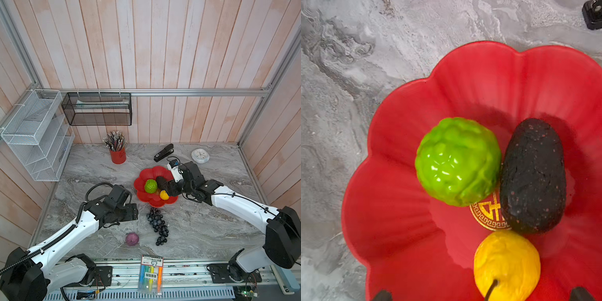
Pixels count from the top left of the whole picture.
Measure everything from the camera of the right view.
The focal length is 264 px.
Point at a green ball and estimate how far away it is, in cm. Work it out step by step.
Pixel: (457, 162)
Edge pixels: (449, 204), (468, 119)
Size in the image = √((468 − 449)² + (204 − 119)²) = 87 px
Actual size ≈ 6.6 cm
Depth = focal length × actual size ÷ size in the image = 264 × 6.6 ÷ 87 = 20.0 cm
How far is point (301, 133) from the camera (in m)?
0.324
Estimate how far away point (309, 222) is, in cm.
28.4
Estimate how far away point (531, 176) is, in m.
0.194
